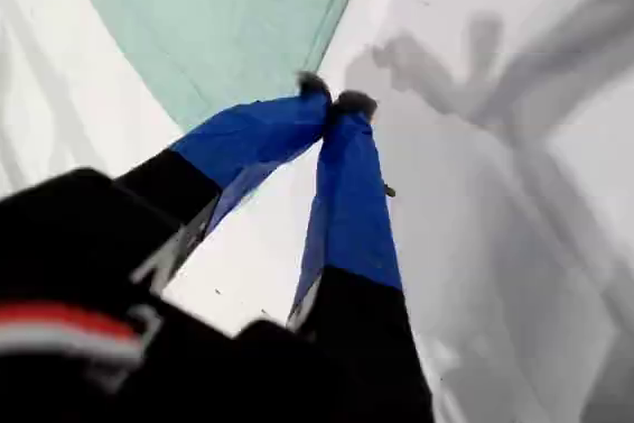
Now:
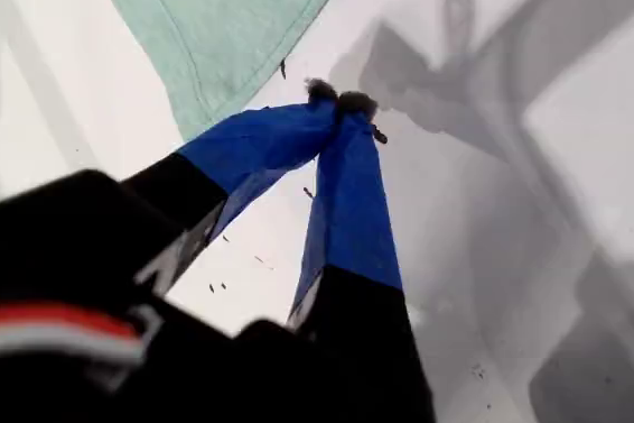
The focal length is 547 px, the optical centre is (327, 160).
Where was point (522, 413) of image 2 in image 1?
out of view
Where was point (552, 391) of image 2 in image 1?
out of view
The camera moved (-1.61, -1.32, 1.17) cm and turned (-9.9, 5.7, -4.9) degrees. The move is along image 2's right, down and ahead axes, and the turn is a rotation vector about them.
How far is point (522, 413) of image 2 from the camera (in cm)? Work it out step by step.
Same point in image 1: out of view, so can't triangulate
Estimated depth ≈ 18.1 cm
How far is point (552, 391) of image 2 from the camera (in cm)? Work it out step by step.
Same point in image 1: out of view, so can't triangulate
Estimated depth ≈ 17.2 cm
